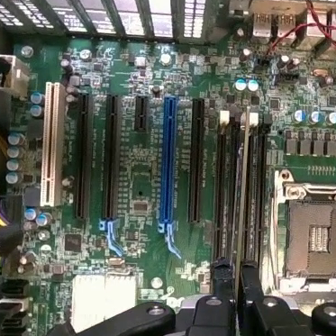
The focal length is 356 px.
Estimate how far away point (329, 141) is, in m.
0.27
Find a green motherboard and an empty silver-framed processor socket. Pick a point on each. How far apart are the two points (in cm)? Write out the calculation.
Green motherboard: at (134, 179), depth: about 26.1 cm
Empty silver-framed processor socket: at (318, 233), depth: about 26.7 cm
Offset across the image: about 14.3 cm
Depth offset = 26.7 - 26.1 = 0.6 cm
Total distance = sqrt(offset across the image^2 + depth offset^2) = sqrt(14.3^2 + 0.6^2) = 14.3 cm
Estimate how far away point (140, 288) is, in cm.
25.9
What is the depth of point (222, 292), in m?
0.12
